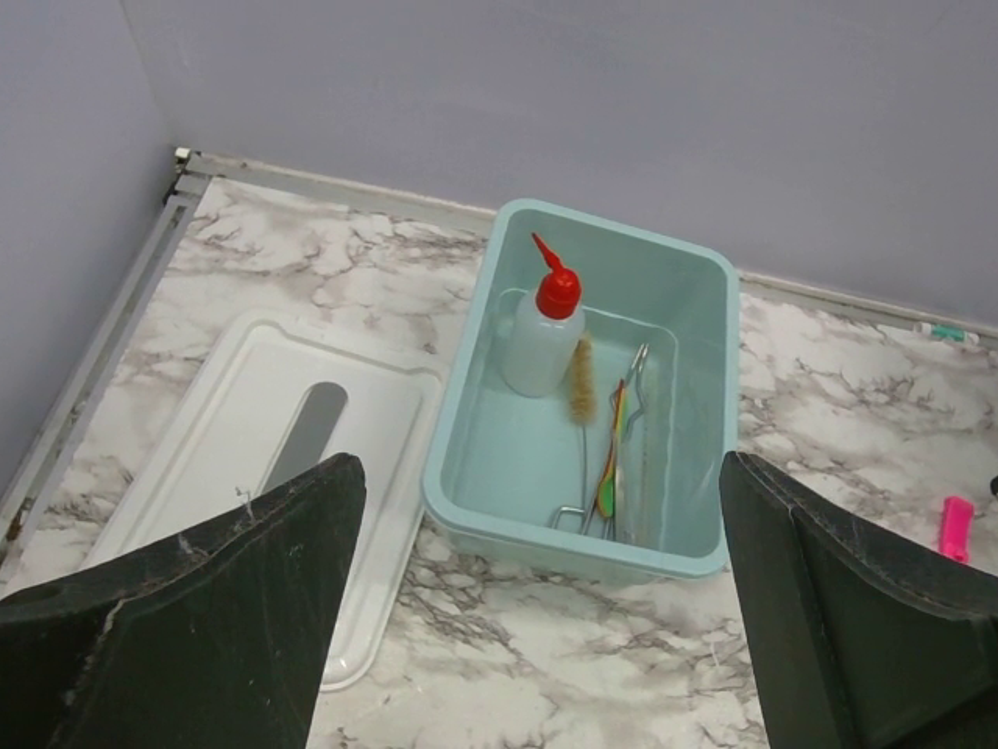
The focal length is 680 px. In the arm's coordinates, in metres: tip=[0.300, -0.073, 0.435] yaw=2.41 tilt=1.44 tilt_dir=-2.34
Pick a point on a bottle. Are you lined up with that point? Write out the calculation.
Bottle: pixel (551, 319)
Spot straight below the gripper: (426, 704)
Offset right in the picture ~ 0.064 m
Offset up in the picture ~ 0.275 m
Picture right, in the arm's axes = (cos(yaw), sin(yaw)) = (cos(2.41), sin(2.41)) = (-0.744, 0.668)
Picture up, in the arm's axes = (-sin(yaw), cos(yaw)) = (-0.668, -0.744)
Move = offset right * picture right + offset up * picture up = 0.064 * (-0.744, 0.668) + 0.275 * (-0.668, -0.744) = (-0.231, -0.162) m
Goal = tip + move = (0.300, -0.073) + (-0.231, -0.162) = (0.069, -0.235) m
Distance to move = sqrt((-0.231)**2 + (-0.162)**2) = 0.282 m
Lined up (within 0.02 m)? 0.282 >= 0.02, so no
